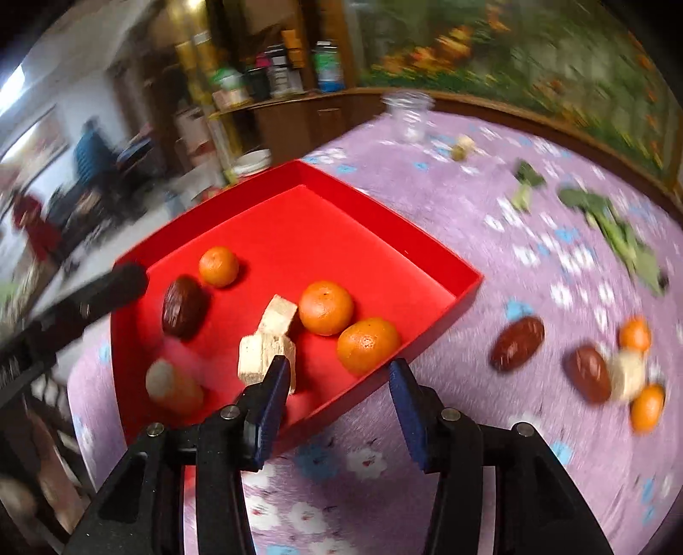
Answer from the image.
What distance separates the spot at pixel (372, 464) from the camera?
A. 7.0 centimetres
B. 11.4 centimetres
B
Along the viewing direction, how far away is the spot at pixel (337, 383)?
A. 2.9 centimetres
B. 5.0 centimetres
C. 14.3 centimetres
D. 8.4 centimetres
C
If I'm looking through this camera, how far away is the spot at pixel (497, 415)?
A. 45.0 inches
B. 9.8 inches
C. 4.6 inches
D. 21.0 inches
C
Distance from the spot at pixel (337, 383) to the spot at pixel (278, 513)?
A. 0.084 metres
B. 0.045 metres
A
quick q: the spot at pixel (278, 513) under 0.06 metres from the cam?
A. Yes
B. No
B
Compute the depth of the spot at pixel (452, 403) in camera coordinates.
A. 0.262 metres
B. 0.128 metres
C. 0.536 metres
B
